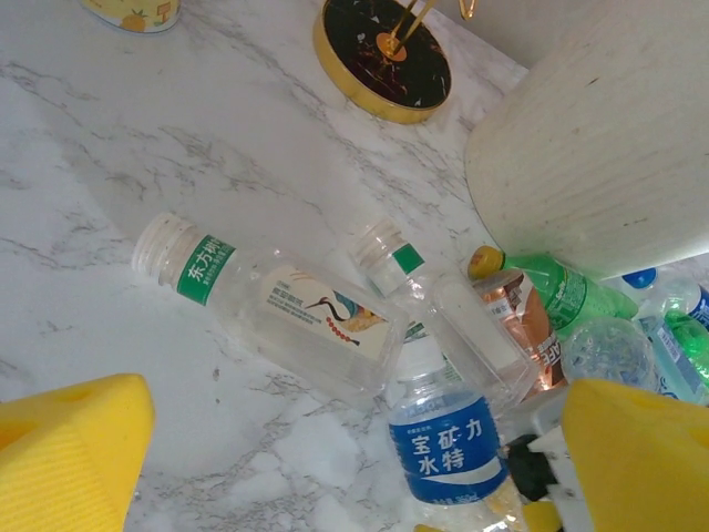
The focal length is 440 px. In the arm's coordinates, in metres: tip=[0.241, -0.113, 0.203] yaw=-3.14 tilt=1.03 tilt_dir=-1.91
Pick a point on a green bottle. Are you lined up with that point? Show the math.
Green bottle: pixel (574, 299)
Spot straight below the gripper: (193, 433)
Offset right in the image ~ 0.286 m
Offset up in the image ~ 0.116 m
Image right, in the arm's axes = (cos(yaw), sin(yaw)) = (cos(-3.14), sin(-3.14)) = (-1.000, -0.002)
Image up, in the arm's axes = (-sin(yaw), cos(yaw)) = (0.002, -1.000)
Move = offset right * image right + offset up * image up = 0.286 * (-1.000, -0.002) + 0.116 * (0.002, -1.000) = (-0.286, -0.117) m
Goal = tip + move = (0.241, -0.113) + (-0.286, -0.117) = (-0.045, -0.230) m
Length of the move = sqrt((-0.286)**2 + (-0.117)**2) = 0.309 m
Lined up (within 0.02 m)? 0.309 >= 0.02, so no
